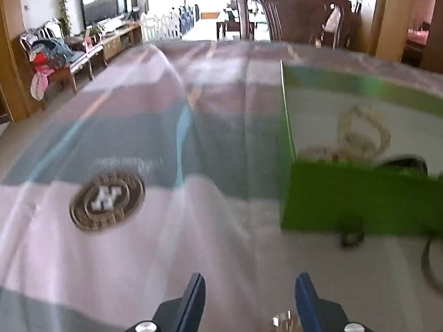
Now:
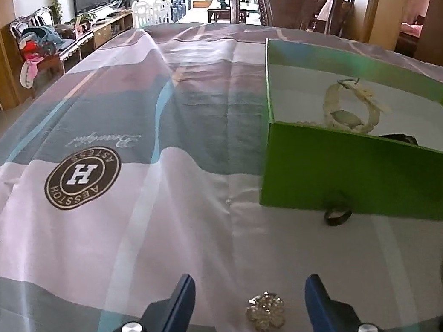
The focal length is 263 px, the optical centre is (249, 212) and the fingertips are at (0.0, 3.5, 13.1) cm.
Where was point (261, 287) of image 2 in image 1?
[283, 308]
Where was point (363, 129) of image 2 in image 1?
[376, 153]
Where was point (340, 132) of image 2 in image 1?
[354, 165]
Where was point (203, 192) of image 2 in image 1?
[226, 218]
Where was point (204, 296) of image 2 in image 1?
[233, 317]
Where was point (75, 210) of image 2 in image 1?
[102, 235]
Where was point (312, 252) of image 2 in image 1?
[329, 274]
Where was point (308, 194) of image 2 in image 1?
[324, 219]
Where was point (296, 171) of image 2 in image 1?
[315, 200]
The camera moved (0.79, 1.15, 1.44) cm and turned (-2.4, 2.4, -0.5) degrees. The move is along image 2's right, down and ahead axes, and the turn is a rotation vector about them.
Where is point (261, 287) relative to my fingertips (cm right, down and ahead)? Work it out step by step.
Match in image 1: (283, 308)
Lens distortion: too large to triangulate
Depth ≈ 15.7 cm
Right of the camera = (x − centre x) × depth / focal length = (261 − 249) × 15.7 / 263 = 0.7 cm
Down from the camera = (y − centre y) × depth / focal length = (287 − 212) × 15.7 / 263 = 4.5 cm
Offset = (right, down, depth) − fingertips = (0.7, 4.5, 15.7) − (0.0, 3.5, 13.1) = (0.7, 1.0, 2.6) cm
Between the fingers? no
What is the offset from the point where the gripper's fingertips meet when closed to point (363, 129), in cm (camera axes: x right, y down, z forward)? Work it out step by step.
Match in image 1: (376, 153)
Lens distortion: too large to triangulate
Depth ≈ 24.1 cm
Right of the camera ≈ 11.7 cm
Down from the camera ≈ -8.5 cm
Offset = (right, down, depth) − fingertips = (11.7, -8.5, 24.1) − (0.0, 3.5, 13.1) = (11.7, -12.0, 11.0) cm
Between the fingers? no
